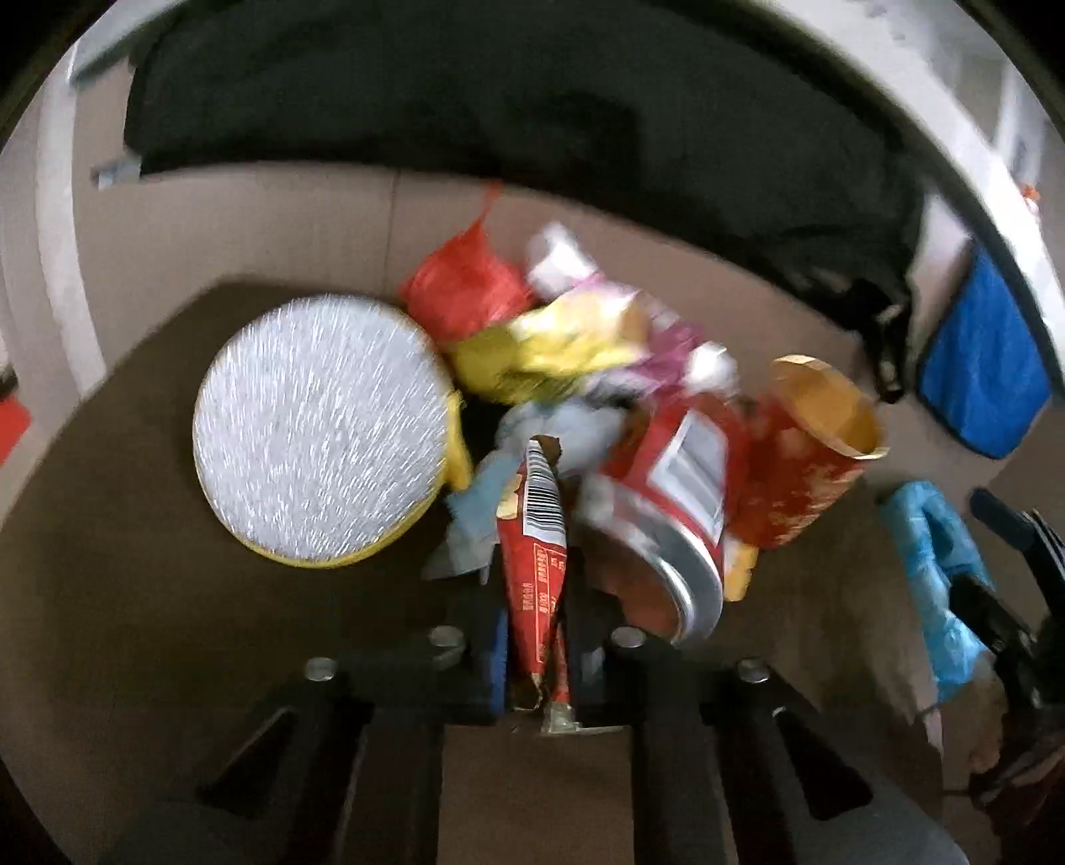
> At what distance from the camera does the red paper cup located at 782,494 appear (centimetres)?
16 cm
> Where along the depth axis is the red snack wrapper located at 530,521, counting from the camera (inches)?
4 in
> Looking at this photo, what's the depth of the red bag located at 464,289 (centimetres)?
18 cm
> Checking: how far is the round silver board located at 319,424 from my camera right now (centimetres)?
13 cm
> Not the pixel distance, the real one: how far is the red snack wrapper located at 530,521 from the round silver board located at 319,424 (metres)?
0.09 m
